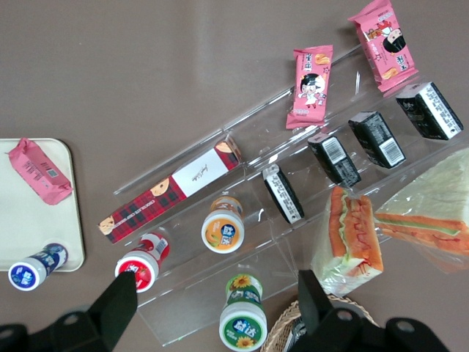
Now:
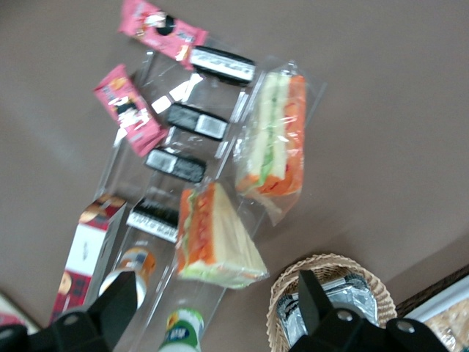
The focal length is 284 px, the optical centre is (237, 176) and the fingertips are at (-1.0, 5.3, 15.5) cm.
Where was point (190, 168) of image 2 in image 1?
[349, 171]
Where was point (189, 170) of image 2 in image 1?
[348, 172]
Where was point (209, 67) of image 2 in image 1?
[430, 108]
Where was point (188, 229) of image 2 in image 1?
[344, 224]
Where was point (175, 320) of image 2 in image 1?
[247, 283]
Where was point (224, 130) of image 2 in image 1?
[398, 162]
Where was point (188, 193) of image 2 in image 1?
[341, 191]
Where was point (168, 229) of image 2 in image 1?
[292, 207]
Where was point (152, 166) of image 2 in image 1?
[323, 148]
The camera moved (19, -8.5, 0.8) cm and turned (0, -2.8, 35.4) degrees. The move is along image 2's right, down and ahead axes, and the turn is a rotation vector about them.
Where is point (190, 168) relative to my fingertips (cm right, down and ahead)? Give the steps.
Match in image 1: (349, 171)
Lens distortion: small
Without the rotation = (349, 171) rotated by (0, 2.8, -35.4) degrees = (340, 102)
Disparity in x = 340 − 190 = 150 px
Pixels from centre = 340 − 237 = 103 px
Depth = (focal length × move right − pixels from centre × move ahead) / disparity = (284 × 19 − 103 × 0.8) / 150 = (5396 − 82.4) / 150 = 5313.6 / 150 = 35.4 cm
Right of the camera = (x − centre x) × depth / focal length = (190 − 237) × 35.4 / 284 = -5.9 cm
Down from the camera = (y − centre y) × depth / focal length = (168 − 176) × 35.4 / 284 = -1.0 cm
From the fingertips = (right, down, depth) − fingertips = (-5.9, -1.0, 35.4) − (-1.0, 5.3, 15.5) = (-4.9, -6.3, 19.9) cm
Would the fingertips close on that exact spot? no
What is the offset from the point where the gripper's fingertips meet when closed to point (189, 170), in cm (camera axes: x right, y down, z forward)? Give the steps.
Match in image 1: (348, 172)
Lens distortion: small
Without the rotation = (348, 172) rotated by (0, 2.8, -35.4) degrees = (340, 103)
Disparity in x = 340 − 189 = 151 px
Pixels from centre = 340 − 237 = 103 px
Depth = (focal length × move right − pixels from centre × move ahead) / disparity = (284 × 19 − 103 × 0.8) / 151 = (5396 − 82.4) / 151 = 5313.6 / 151 = 35.2 cm
Right of the camera = (x − centre x) × depth / focal length = (189 − 237) × 35.2 / 284 = -5.9 cm
Down from the camera = (y − centre y) × depth / focal length = (170 − 176) × 35.2 / 284 = -0.7 cm
From the fingertips = (right, down, depth) − fingertips = (-5.9, -0.7, 35.2) − (-1.0, 5.3, 15.5) = (-4.9, -6.0, 19.7) cm
Would the fingertips close on that exact spot? no
